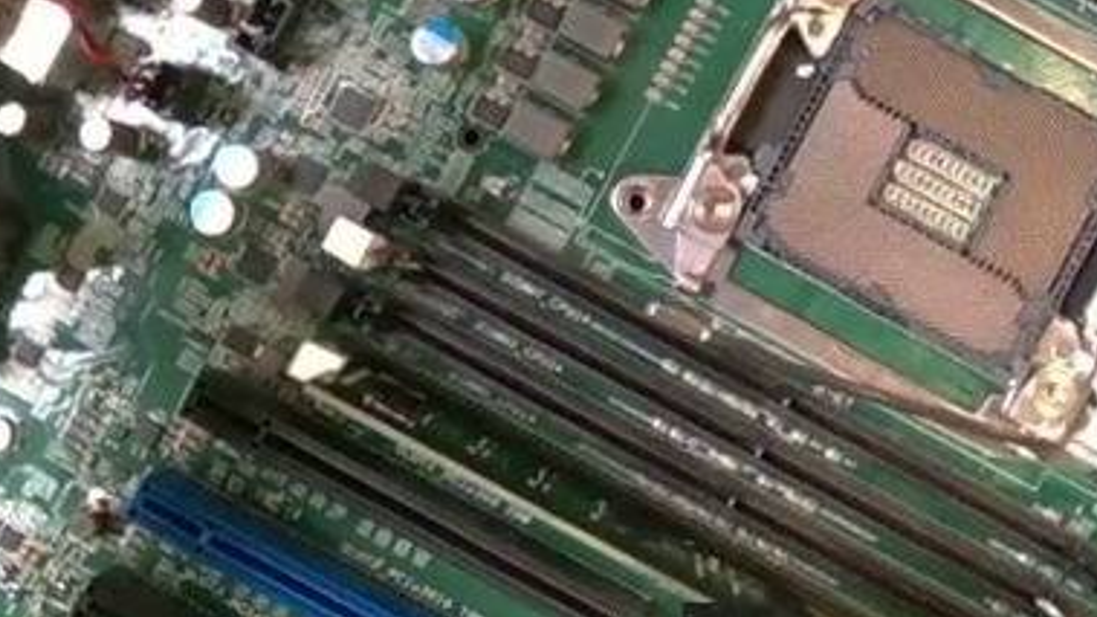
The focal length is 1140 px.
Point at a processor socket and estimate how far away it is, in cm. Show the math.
Position in the image: (942, 189)
Endpoints: (799, 113), (1079, 265)
Apparent size = sqrt((1079 - 799)^2 + (265 - 113)^2) = 319 px
True size: about 5.8 cm
Depth = focal length * true size / apparent size = 1140 * 5.8 / 319 = 20.7 cm
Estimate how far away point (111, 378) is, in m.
0.208
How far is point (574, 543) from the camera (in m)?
0.209
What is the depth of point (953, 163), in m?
0.209
